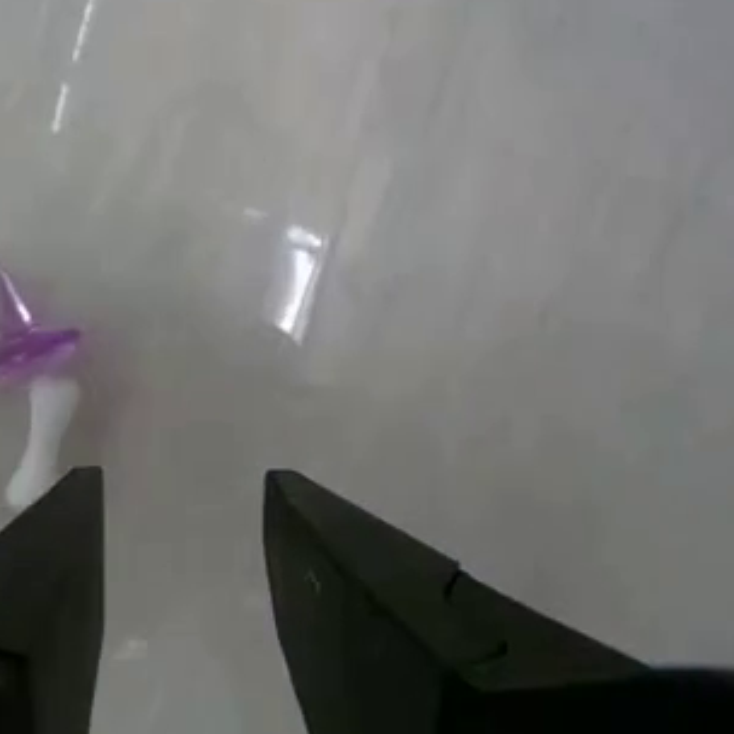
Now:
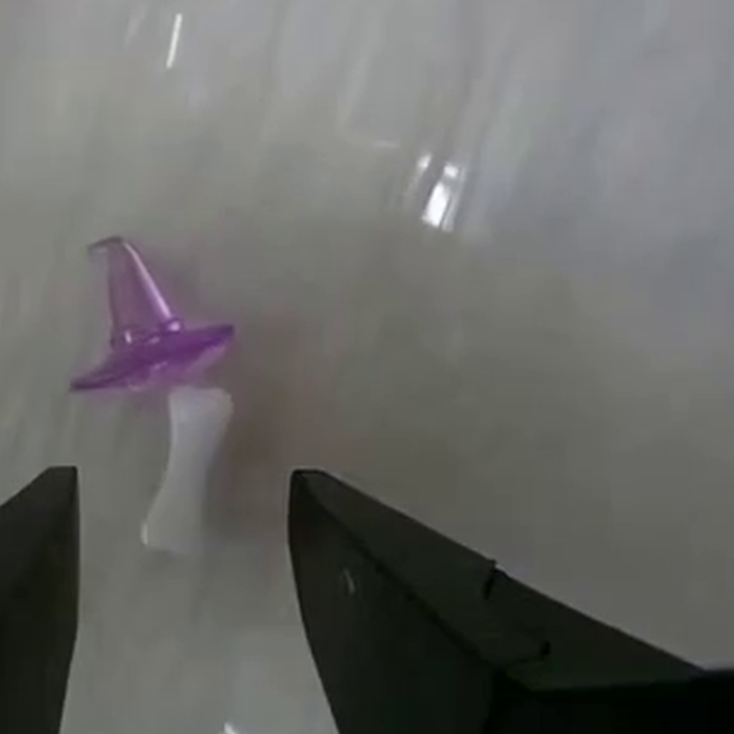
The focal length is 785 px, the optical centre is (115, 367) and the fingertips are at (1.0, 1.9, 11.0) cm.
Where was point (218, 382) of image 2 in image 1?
[69, 374]
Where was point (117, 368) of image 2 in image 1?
out of view
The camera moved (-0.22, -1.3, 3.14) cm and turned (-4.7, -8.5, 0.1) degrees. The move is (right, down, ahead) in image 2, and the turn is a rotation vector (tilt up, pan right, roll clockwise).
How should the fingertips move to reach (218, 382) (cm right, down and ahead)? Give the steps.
In image 1: (69, 374)
Lens distortion: small
Corrected for the turn = (69, 374) rotated by (4.7, 8.5, -0.1) degrees = (186, 309)
Disparity in y = 309 - 382 = -73 px
Pixels from centre = 309 - 367 = -58 px
Depth = (focal length * move down - pixels from centre * move ahead) / disparity = (785 * (-1.3) - (-58) * 3.14) / (-73) = (-1020.5 - (-182.12)) / (-73) = -838.38 / (-73) = 11.5 cm
Right of the camera = (x - centre x) * depth / focal length = (218 - 115) * 11.5 / 785 = 1.5 cm
Down from the camera = (y - centre y) * depth / focal length = (382 - 367) * 11.5 / 785 = 0.2 cm
Offset = (right, down, depth) - fingertips = (1.5, 0.2, 11.5) - (1.0, 1.9, 11.0) = (0.5, -1.7, 0.5) cm
Would the fingertips close on that exact spot? maybe
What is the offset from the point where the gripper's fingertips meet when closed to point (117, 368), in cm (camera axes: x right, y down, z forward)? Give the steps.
In image 1: out of view, so can't triangulate
Depth: about 11.6 cm
Right of the camera = (x - centre x) * depth / focal length = (117 - 115) * 11.6 / 785 = 0.0 cm
Down from the camera = (y - centre y) * depth / focal length = (368 - 367) * 11.6 / 785 = 0.0 cm
Offset = (right, down, depth) - fingertips = (0.0, 0.0, 11.6) - (1.0, 1.9, 11.0) = (-1.0, -1.9, 0.6) cm
Would the fingertips close on that exact spot? maybe
